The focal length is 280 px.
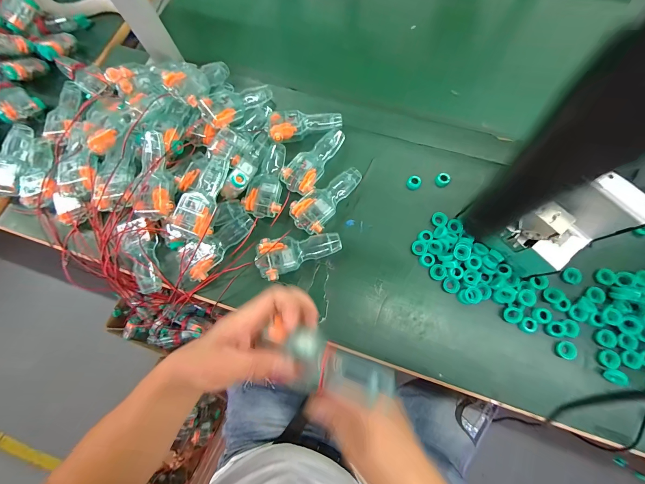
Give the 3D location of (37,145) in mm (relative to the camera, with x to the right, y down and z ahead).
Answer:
(-500, -169, 493)

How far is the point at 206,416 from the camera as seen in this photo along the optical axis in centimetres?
86.7

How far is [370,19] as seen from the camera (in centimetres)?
90.7

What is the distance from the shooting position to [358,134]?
48.0cm

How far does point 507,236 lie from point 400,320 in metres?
0.177

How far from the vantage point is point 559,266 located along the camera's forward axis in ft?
1.091

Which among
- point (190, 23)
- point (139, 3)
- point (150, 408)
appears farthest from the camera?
point (190, 23)

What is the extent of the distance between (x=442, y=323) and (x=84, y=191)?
0.564 metres

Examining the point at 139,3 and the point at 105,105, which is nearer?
the point at 139,3

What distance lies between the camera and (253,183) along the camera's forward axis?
0.444m

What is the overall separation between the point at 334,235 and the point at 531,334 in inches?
11.78

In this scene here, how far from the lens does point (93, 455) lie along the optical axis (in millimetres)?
282

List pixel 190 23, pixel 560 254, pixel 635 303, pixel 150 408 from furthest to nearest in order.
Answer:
1. pixel 190 23
2. pixel 635 303
3. pixel 560 254
4. pixel 150 408

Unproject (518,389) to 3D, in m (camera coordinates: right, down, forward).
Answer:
(0.259, 0.194, 0.372)

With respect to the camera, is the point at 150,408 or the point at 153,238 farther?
the point at 153,238

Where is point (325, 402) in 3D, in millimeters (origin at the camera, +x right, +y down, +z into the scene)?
(3, 162, 283)

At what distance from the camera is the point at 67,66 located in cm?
50.8

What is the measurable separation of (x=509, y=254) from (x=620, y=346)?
190 mm

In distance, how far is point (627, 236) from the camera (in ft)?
1.388

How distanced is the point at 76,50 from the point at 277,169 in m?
0.483

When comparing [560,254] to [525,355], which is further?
[525,355]

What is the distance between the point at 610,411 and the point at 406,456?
0.955 feet

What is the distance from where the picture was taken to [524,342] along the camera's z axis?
38.2 cm
